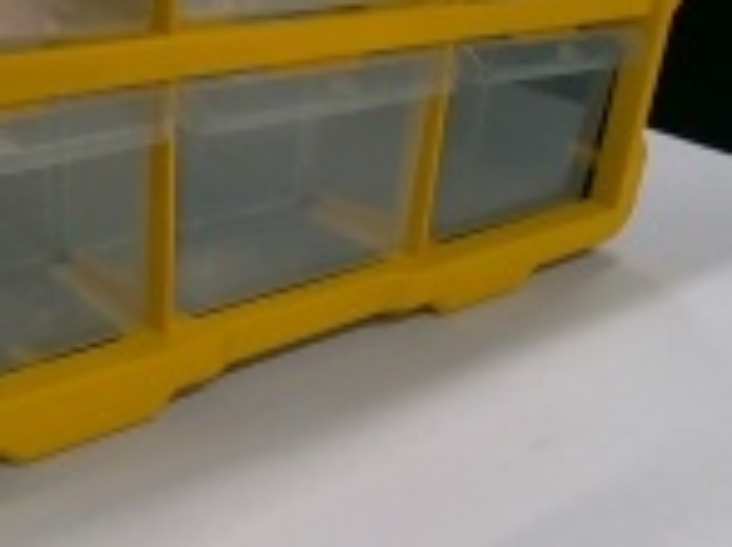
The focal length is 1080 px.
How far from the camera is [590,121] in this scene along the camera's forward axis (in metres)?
0.487

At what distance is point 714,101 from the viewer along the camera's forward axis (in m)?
1.108

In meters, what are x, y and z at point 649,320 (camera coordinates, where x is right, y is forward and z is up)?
(0.114, 0.455, -0.020)

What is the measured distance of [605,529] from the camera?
0.318 meters

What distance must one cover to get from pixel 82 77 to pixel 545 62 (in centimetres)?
20.1

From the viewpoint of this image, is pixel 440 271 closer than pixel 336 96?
No

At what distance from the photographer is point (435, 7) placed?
14.97 inches

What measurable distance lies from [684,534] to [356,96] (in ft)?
0.560

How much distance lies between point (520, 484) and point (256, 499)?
0.082 meters

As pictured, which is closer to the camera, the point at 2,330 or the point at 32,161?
the point at 32,161

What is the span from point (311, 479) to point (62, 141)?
0.122 metres

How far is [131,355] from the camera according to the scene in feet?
1.088

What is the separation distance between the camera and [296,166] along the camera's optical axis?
1.228 feet

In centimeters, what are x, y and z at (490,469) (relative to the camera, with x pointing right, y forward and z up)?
(3.8, 34.0, -6.2)

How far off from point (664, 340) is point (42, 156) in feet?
0.851

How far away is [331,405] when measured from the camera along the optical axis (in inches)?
14.34

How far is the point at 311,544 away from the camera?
0.294 m

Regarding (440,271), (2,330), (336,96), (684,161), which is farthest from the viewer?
(684,161)

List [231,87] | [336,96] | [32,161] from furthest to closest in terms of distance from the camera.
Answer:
[336,96]
[231,87]
[32,161]

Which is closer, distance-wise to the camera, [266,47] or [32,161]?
[32,161]

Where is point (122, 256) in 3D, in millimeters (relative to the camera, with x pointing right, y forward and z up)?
(-75, 329, 5)

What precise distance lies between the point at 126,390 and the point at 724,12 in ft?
2.948

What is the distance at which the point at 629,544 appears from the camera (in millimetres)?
312
